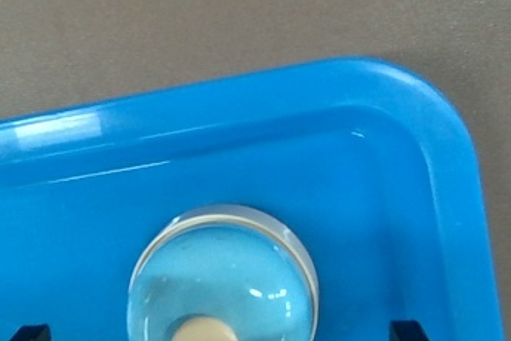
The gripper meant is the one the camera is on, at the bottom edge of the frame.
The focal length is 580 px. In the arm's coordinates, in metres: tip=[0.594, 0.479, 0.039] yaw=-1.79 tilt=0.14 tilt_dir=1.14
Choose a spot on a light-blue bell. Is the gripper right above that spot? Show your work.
Light-blue bell: pixel (224, 307)
Going straight down, the gripper lands at: (220, 332)
Offset right in the image ≈ 0.002 m
Offset up in the image ≈ 0.007 m
Image right, in the arm's axes = (cos(yaw), sin(yaw)) = (cos(-1.79), sin(-1.79)) = (-0.217, -0.976)
Image up, in the arm's axes = (-sin(yaw), cos(yaw)) = (0.976, -0.217)
Move = offset right × image right + offset up × image up = 0.002 × (-0.217, -0.976) + 0.007 × (0.976, -0.217) = (0.006, -0.003) m
New position = tip + move = (0.594, 0.479) + (0.006, -0.003) = (0.600, 0.476) m
Distance to move = √(0.006² + (-0.003)²) = 0.007 m
Lined up (within 0.02 m)? 0.007 < 0.02, so yes
